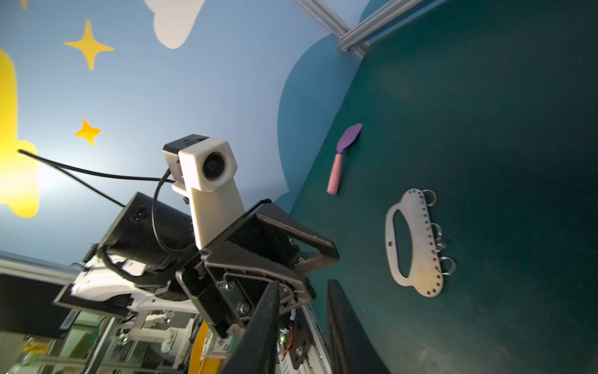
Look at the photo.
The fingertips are 25.1 centimetres off the table.
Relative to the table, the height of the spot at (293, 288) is 23.1 centimetres.
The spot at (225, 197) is 28.5 centimetres above the table.
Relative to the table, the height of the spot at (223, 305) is 25.7 centimetres.
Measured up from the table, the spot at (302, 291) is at 22.7 centimetres.
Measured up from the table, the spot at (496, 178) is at 0.0 centimetres.
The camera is 30.7 centimetres above the table.
